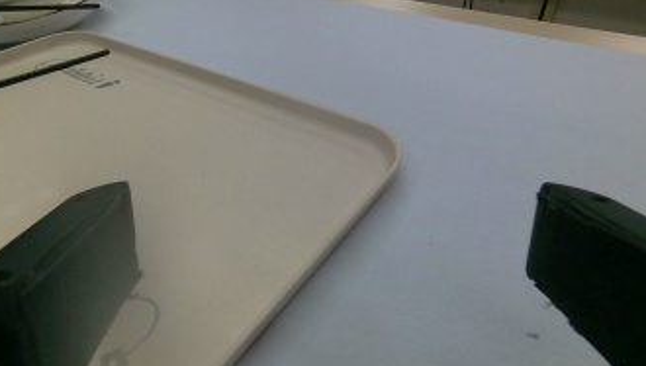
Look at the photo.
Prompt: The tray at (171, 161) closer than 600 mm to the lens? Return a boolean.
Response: true

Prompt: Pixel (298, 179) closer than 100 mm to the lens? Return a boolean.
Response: false

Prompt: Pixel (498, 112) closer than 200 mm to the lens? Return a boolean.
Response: false

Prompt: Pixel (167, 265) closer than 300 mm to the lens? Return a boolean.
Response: true

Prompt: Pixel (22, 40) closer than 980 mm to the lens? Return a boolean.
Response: true

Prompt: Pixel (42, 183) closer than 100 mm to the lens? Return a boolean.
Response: false

